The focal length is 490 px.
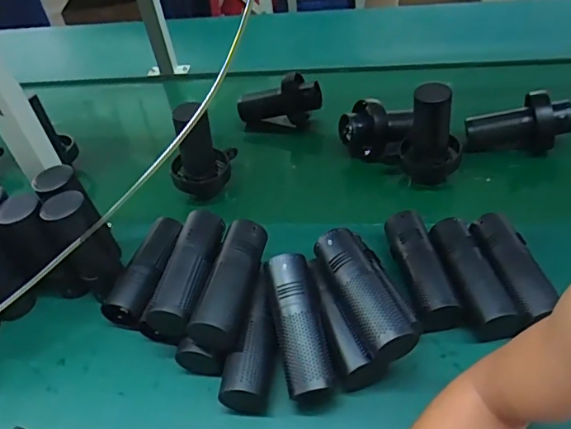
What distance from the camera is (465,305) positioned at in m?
0.571

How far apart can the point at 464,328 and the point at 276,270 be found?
24.0 centimetres

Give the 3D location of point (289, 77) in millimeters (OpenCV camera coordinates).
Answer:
(7, -263, 938)

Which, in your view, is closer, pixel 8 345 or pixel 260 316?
pixel 260 316

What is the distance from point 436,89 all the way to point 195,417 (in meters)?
0.547

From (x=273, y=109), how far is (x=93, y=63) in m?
0.641

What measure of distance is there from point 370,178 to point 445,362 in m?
0.371

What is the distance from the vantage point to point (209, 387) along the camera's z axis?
58.7cm

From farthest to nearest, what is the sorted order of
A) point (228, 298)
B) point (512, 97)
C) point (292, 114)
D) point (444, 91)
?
point (512, 97) → point (292, 114) → point (444, 91) → point (228, 298)

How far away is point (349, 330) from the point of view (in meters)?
0.556

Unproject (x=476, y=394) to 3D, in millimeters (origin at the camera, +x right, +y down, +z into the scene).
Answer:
(180, 170, 462)

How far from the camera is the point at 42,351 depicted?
0.642m

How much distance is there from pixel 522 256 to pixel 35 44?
1.332 meters

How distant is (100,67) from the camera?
1.287 metres

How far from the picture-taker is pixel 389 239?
0.684m

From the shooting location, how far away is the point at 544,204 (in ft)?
2.505

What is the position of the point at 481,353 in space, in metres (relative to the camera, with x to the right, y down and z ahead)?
(0.235, 0.167, 0.587)

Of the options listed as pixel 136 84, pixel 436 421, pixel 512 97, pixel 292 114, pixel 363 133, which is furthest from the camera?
pixel 136 84

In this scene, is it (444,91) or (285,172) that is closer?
(444,91)

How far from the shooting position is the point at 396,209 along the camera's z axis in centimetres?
85.1

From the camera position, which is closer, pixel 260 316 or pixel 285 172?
pixel 260 316

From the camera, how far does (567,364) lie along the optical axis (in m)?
0.346

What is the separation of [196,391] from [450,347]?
310 millimetres
